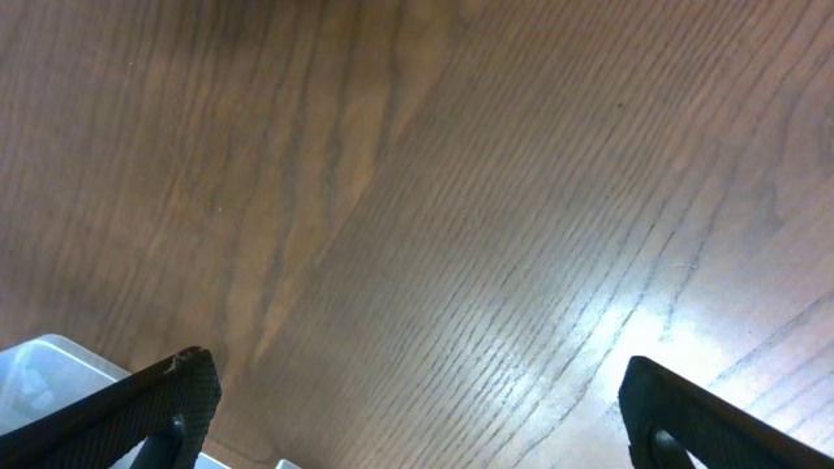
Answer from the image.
Would a move to the left bring the gripper in line with the container at column 38, row 371? True or false?
true

How far in the gripper's pointing direction does the container at column 38, row 371 lie beyond the fingertips? Measure in inches.
5.1 inches

